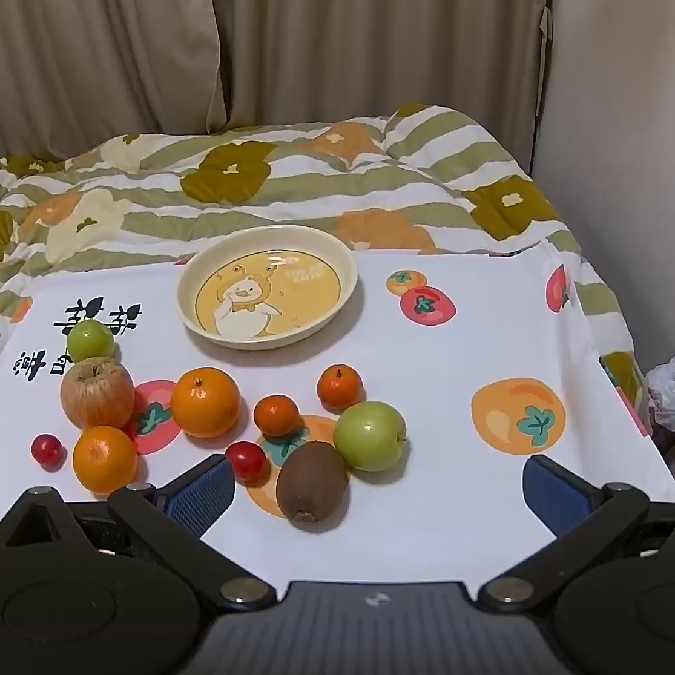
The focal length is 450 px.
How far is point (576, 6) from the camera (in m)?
0.918
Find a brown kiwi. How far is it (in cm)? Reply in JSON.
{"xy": [312, 480], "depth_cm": 30.7}
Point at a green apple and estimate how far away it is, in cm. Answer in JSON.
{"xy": [369, 431], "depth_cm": 32.5}
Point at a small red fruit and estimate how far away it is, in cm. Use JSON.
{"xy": [46, 448], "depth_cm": 32.5}
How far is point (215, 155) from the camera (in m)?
1.098
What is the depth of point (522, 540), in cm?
30.8
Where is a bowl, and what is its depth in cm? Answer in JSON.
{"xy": [269, 286], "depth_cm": 49.4}
